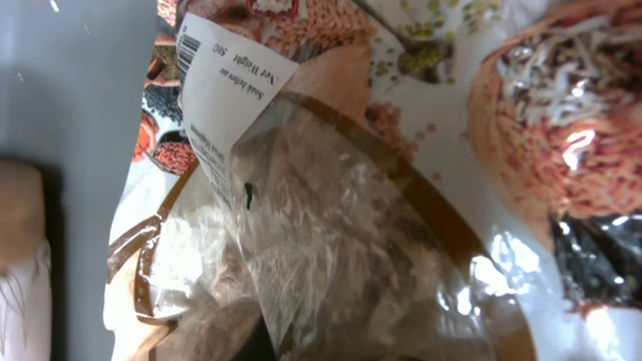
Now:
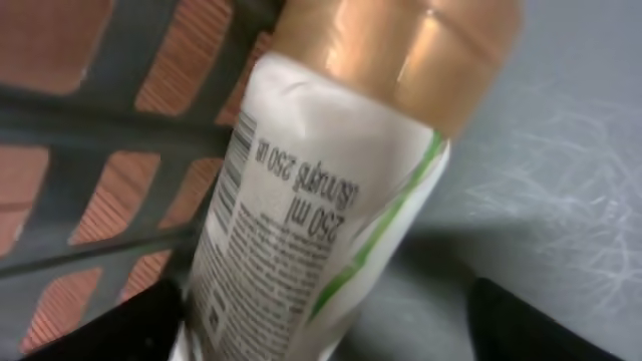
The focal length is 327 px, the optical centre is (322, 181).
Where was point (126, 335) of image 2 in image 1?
on the gripper
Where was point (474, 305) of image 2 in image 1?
on the gripper
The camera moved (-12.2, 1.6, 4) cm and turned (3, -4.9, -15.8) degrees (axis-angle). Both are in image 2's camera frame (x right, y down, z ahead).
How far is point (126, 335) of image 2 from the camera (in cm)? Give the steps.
Same point in image 1: it moves with the camera, so can't triangulate
Depth ≈ 6.9 cm
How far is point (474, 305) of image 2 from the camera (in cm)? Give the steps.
Same point in image 1: it moves with the camera, so can't triangulate
Depth ≈ 8.5 cm
